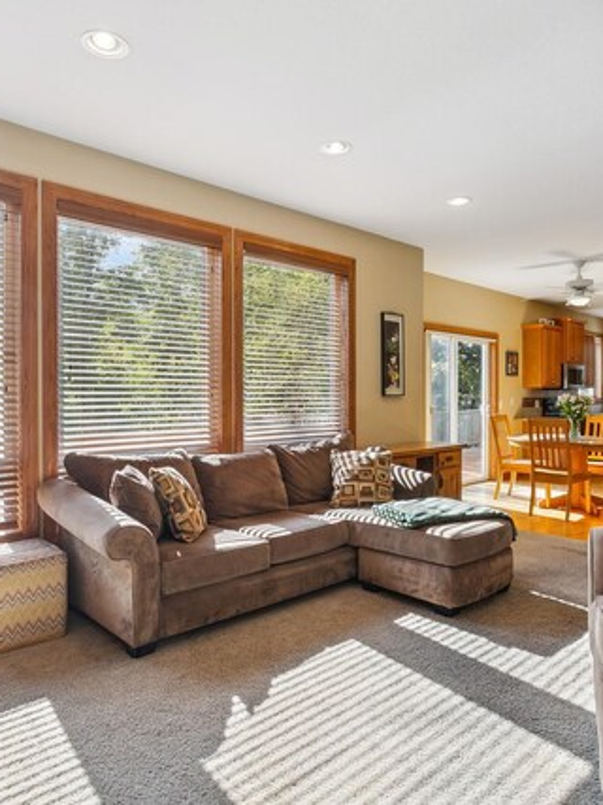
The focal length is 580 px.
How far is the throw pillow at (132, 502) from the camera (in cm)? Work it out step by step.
Endpoints: (110, 480), (163, 522)
Real size: about 35.5 cm
Size in pixels = sqrt((163 - 110)^2 + (522 - 480)^2) = 68 px
Depth = focal length * real size / size in pixels = 580 * 35.5 / 68 = 302.8 cm
